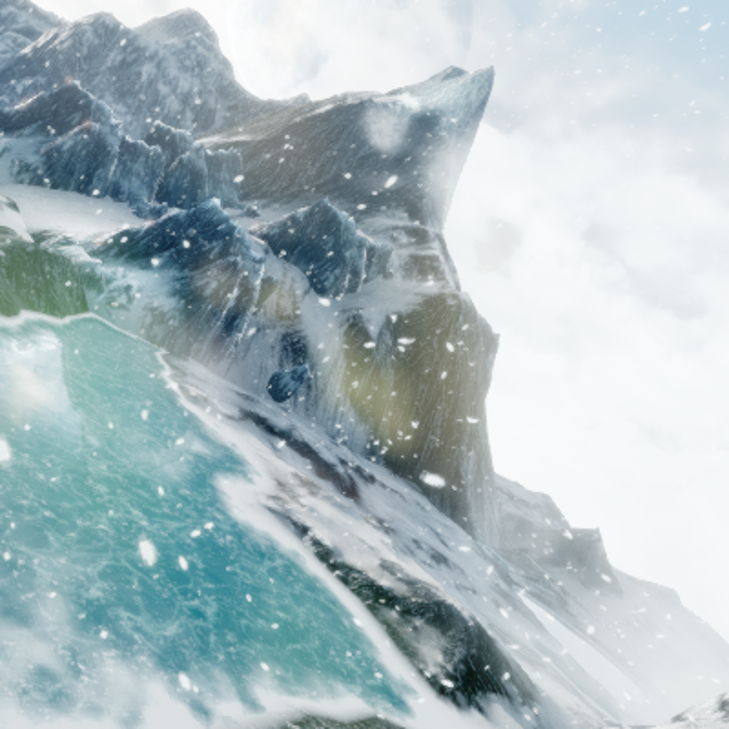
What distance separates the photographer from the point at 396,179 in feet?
158

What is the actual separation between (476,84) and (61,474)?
59635 millimetres

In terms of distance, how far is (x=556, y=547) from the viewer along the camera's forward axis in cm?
3867

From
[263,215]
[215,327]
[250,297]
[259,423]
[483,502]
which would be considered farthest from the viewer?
[263,215]

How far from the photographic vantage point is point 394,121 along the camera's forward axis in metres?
52.4

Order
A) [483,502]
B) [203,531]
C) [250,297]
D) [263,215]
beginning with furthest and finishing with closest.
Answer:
[263,215] > [483,502] > [250,297] > [203,531]

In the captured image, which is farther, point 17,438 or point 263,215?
point 263,215

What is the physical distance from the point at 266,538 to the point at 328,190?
128ft

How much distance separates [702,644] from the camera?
5326 cm

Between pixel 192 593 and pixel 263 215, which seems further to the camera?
pixel 263 215

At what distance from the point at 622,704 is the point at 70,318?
2014 centimetres

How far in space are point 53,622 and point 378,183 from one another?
46022mm

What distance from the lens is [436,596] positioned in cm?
1203

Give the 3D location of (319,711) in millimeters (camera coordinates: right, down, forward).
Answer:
(-549, 4044, 6692)

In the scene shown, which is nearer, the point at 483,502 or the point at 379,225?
the point at 483,502

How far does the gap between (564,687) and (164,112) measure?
7655cm

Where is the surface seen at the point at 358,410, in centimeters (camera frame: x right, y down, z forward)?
(-46, 222, 2820)

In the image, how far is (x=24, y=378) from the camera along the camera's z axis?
10.4 metres

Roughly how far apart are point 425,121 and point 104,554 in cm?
5329

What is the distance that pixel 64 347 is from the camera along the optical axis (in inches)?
546

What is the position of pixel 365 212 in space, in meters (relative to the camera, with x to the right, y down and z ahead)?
(-0.20, -11.06, 43.00)

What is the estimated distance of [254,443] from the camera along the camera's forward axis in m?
16.6

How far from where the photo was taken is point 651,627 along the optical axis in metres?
35.6
